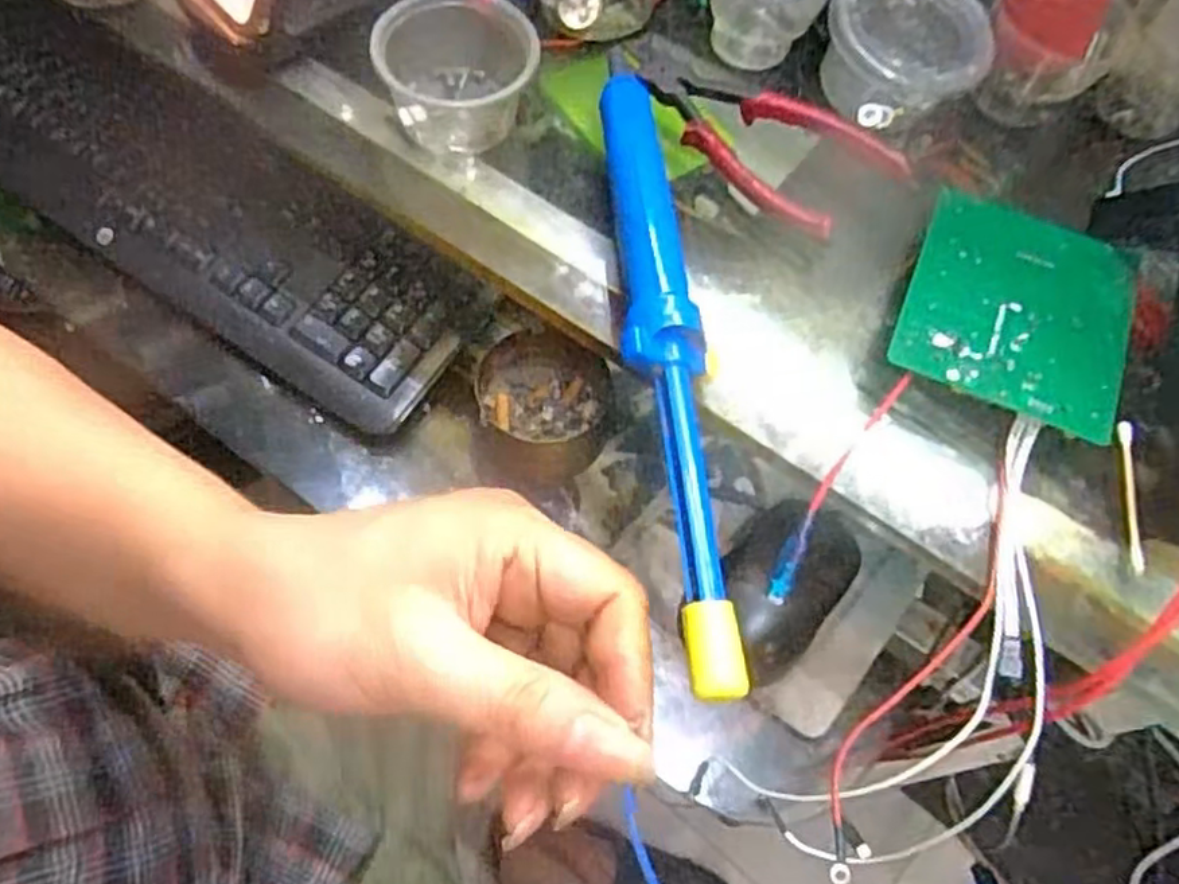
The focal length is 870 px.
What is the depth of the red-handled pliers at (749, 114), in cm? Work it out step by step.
Edge pixels: (614, 55), (908, 175)
True size across the view ≈ 15.7 cm
Apparent size = √((908 − 614)² + (175 − 55)²) = 318 px
Depth = focal length × true size ÷ apparent size = 870 × 15.7 ÷ 318 = 43.0 cm
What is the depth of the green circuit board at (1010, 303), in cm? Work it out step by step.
Edge pixels: (909, 276), (1128, 357)
True size across the view ≈ 10.2 cm
Apparent size = √((1128 − 909)² + (357 − 276)²) = 233 px
Depth = focal length × true size ÷ apparent size = 870 × 10.2 ÷ 233 = 38.1 cm
